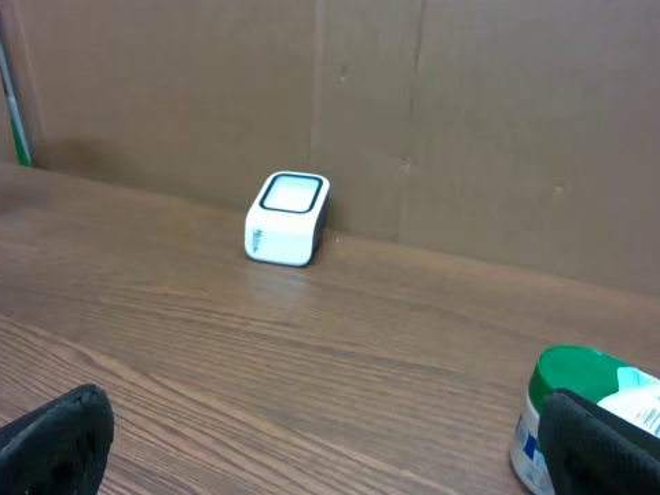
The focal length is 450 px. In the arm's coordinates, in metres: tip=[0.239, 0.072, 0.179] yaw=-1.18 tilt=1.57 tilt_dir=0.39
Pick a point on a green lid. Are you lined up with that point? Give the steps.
Green lid: at (575, 369)
Where the gripper would land if it went straight down: below the image
Error right in the image ≈ 0.159 m
Error up in the image ≈ 0.149 m
Image right, in the arm's axes = (cos(yaw), sin(yaw)) = (cos(-1.18), sin(-1.18)) = (0.381, -0.925)
Image up, in the arm's axes = (-sin(yaw), cos(yaw)) = (0.925, 0.381)
Move = error right × image right + error up × image up = 0.159 × (0.381, -0.925) + 0.149 × (0.925, 0.381) = (0.198, -0.090) m
Goal = tip + move = (0.239, 0.072) + (0.198, -0.090) = (0.437, -0.018) m
Length of the move = √(0.198² + (-0.090)²) = 0.217 m
Lined up (within 0.02 m)? 0.217 ≥ 0.02, so no
